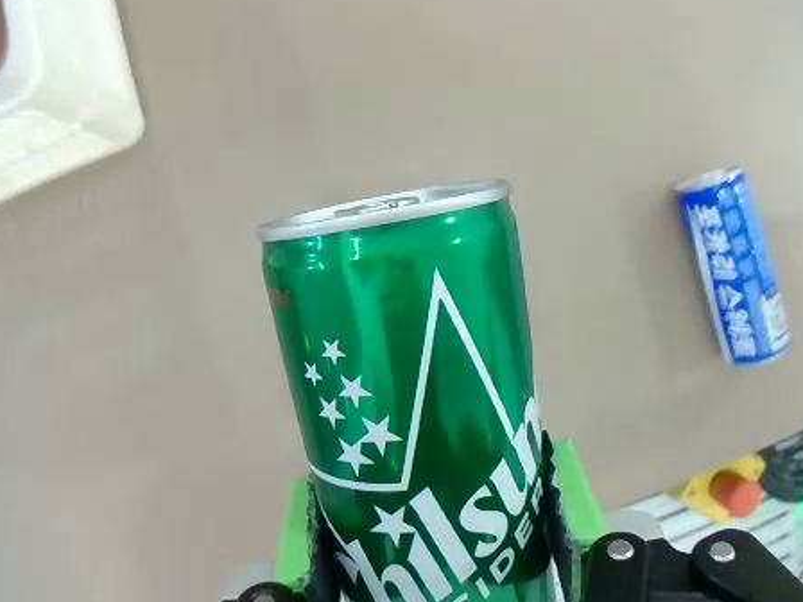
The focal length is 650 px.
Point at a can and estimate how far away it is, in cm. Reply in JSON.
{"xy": [397, 291], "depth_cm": 10.3}
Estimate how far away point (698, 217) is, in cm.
39.9
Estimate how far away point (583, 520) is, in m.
0.12
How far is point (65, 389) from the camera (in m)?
0.41
